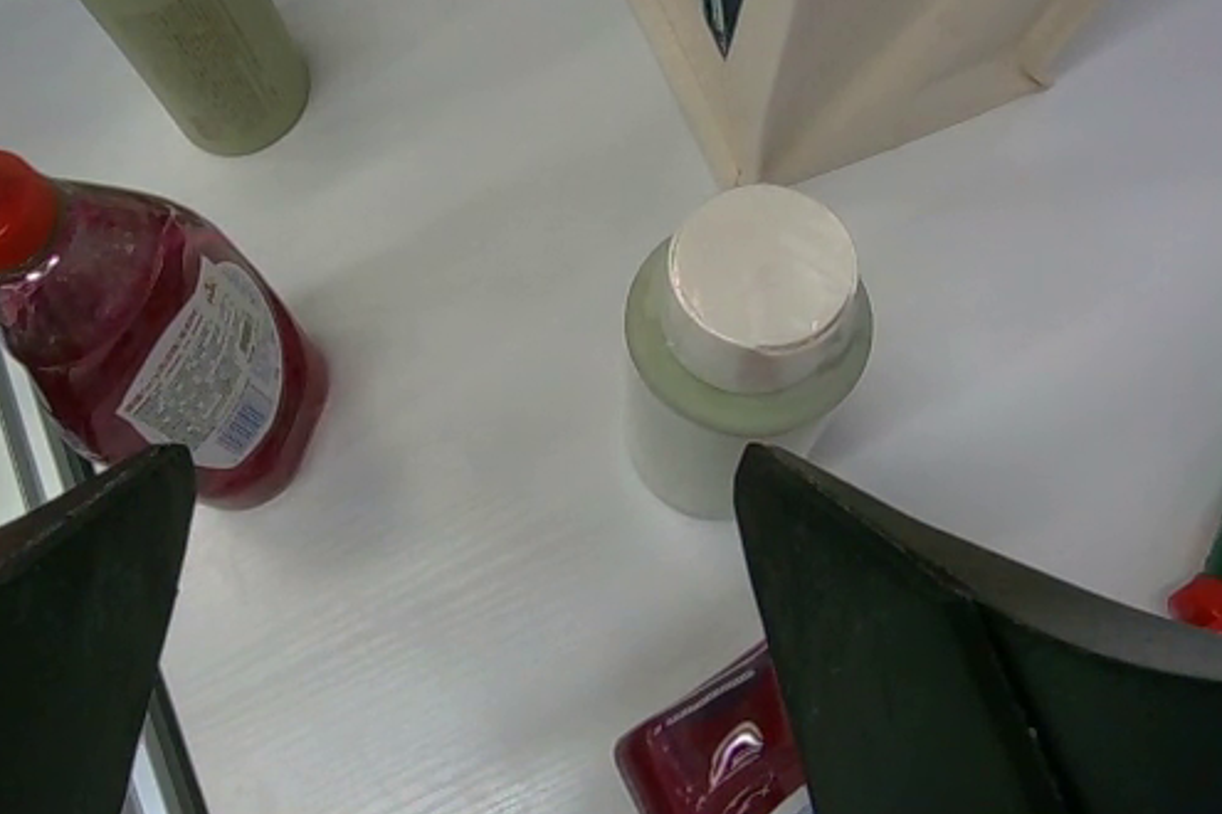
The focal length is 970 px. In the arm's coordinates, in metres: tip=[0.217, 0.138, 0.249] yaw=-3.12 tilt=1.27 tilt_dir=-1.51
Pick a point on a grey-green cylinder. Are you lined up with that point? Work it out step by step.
Grey-green cylinder: pixel (749, 344)
Going straight down, the gripper lands at: (554, 633)
Gap right in the image ≈ 0.060 m
Gap up in the image ≈ 0.052 m
Image right, in the arm's axes = (cos(yaw), sin(yaw)) = (cos(-3.12), sin(-3.12)) = (-1.000, -0.022)
Image up, in the arm's axes = (-sin(yaw), cos(yaw)) = (0.022, -1.000)
Move = gap right * image right + gap up * image up = 0.060 * (-1.000, -0.022) + 0.052 * (0.022, -1.000) = (-0.059, -0.053) m
New position = tip + move = (0.217, 0.138) + (-0.059, -0.053) = (0.158, 0.085) m
Distance to move = sqrt((-0.059)^2 + (-0.053)^2) = 0.079 m
Lined up (within 0.02 m)? 0.079 >= 0.02, so no
